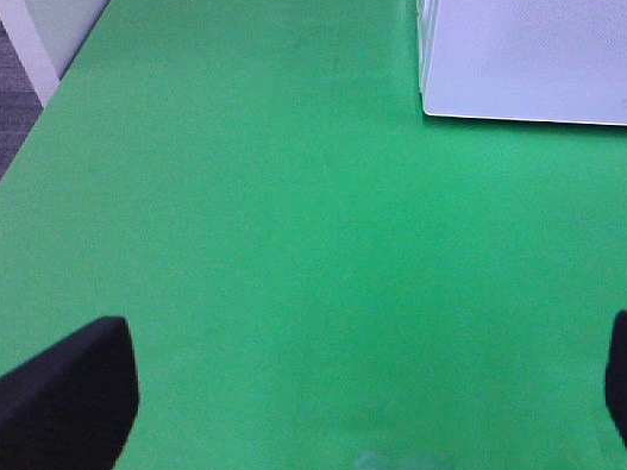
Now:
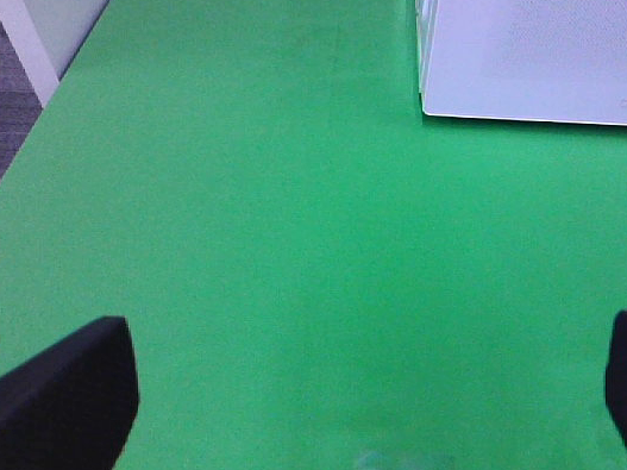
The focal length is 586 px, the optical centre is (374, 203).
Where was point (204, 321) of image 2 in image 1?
[203, 322]
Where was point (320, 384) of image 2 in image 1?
[320, 385]
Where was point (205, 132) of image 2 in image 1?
[205, 132]
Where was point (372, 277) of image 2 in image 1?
[373, 278]
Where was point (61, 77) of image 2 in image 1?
[61, 77]
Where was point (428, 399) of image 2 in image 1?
[429, 399]
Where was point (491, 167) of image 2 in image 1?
[492, 167]
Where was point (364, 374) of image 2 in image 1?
[364, 374]
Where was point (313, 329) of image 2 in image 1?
[313, 329]
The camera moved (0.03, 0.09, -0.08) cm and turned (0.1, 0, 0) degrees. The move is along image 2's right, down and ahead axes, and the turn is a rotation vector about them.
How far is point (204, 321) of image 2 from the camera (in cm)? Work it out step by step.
In image 1: (203, 322)
Lens distortion: small
With the camera's turn undone = (203, 322) rotated by (-0.1, 0, 0) degrees = (203, 323)
Parallax in y = 323 - 321 = 2 px, too small to triangulate
Depth by eye: about 40.7 cm
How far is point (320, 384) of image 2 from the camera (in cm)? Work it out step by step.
In image 1: (320, 385)
Lens distortion: small
With the camera's turn undone = (320, 385) rotated by (-0.1, 0, 0) degrees = (320, 386)
Parallax in y = 386 - 384 = 2 px, too small to triangulate
Depth by eye: about 38.0 cm
